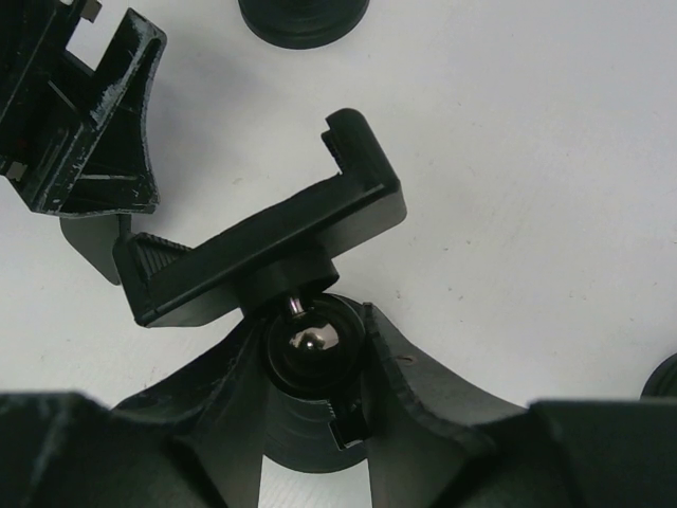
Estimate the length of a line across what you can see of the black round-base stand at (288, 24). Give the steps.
Physical size ≈ 9.1 cm
Opposite edges: (248, 24), (355, 24)
Apparent size = 355 - 248 = 107 px
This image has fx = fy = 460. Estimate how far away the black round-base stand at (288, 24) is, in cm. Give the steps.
Distance from the camera = focal length × physical size / apparent size = 460 × 9.1 / 107 = 39.1 cm
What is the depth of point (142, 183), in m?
0.265
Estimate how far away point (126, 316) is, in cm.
33.2
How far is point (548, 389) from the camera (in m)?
0.298
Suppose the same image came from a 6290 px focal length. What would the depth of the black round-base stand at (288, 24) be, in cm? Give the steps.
Distance from the camera = focal length × physical size / apparent size = 6290 × 9.1 / 107 = 534.9 cm
